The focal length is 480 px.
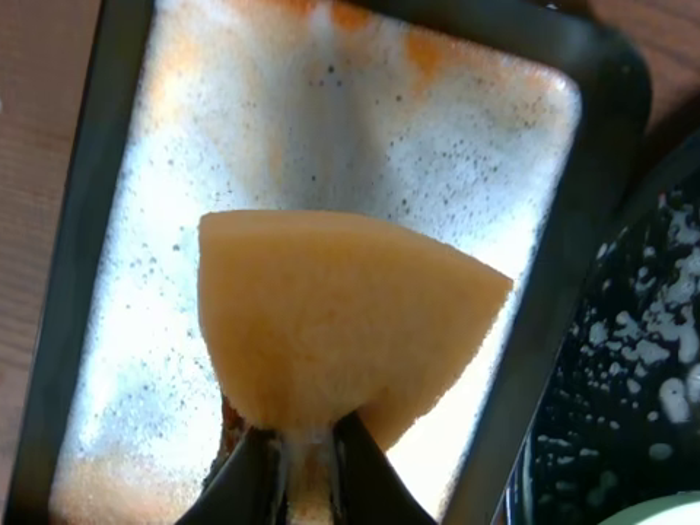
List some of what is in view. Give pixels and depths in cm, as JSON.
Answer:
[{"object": "foamy metal pan", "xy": [130, 263], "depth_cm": 19.1}, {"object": "orange sponge", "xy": [334, 328], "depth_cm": 9.6}]

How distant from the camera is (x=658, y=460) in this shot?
230 mm

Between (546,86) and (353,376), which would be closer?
(353,376)

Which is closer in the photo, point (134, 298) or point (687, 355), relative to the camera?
point (134, 298)

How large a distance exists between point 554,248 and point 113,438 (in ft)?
0.673

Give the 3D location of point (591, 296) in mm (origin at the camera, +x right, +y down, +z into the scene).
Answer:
(104, 15, 214)

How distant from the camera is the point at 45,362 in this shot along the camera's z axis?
18.0 cm

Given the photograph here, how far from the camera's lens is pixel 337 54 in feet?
0.614

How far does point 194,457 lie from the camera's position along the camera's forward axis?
20.5 cm

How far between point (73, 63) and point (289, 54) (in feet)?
0.298

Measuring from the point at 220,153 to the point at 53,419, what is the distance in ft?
0.440

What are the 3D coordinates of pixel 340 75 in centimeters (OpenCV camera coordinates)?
(-0.4, -7.4, 18.8)

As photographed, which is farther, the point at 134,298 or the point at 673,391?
the point at 673,391

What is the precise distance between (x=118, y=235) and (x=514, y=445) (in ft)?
0.603

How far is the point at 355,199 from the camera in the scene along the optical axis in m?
0.195

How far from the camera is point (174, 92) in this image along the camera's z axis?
0.183 metres

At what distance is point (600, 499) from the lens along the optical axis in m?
0.230

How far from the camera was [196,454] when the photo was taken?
0.205m
